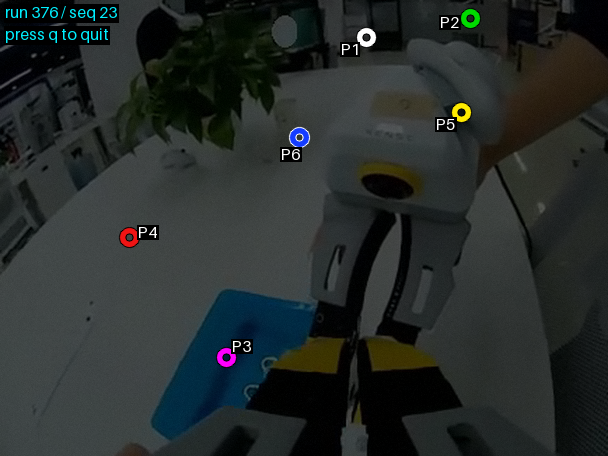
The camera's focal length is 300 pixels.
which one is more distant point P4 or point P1 Point P1.
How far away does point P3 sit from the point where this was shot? 28.7 centimeters.
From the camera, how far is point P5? 10.6 centimeters.
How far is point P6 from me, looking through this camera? 73.6 centimeters.
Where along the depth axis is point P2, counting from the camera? 411.1 centimeters.
